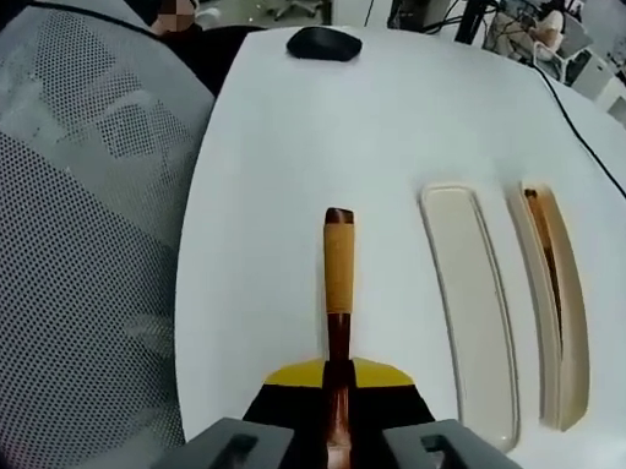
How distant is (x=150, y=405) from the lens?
5.56 inches

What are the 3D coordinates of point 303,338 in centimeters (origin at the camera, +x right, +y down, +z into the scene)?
(-0.7, 6.9, 16.2)

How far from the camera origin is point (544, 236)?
6.67 inches

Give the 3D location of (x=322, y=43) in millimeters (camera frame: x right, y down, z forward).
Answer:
(7, -251, 272)

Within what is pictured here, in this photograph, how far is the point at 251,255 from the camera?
18.7cm

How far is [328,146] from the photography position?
22.3 centimetres

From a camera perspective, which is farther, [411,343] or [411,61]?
[411,61]

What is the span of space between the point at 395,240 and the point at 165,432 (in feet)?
0.829

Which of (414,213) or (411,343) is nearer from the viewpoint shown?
(411,343)

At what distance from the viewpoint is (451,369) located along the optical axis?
14.6 cm

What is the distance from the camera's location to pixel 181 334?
16.4cm

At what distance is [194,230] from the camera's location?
197 mm

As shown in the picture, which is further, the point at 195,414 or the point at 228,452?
the point at 195,414

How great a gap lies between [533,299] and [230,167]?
0.294 meters

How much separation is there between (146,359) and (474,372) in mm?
254

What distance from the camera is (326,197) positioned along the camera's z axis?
0.664 ft

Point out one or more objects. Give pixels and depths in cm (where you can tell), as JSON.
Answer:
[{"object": "wooden spoon", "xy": [337, 363]}, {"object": "white desk", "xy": [295, 142], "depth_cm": 22.7}, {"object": "black computer mouse", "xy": [324, 43], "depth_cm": 27.2}]

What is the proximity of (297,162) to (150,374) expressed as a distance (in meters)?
0.219
